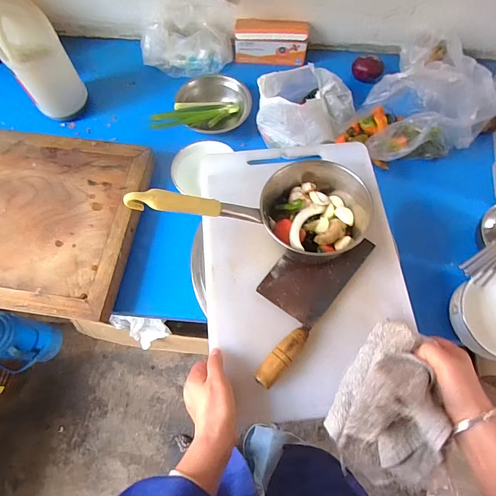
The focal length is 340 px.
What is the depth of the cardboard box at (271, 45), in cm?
84.8
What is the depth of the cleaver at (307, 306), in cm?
52.2
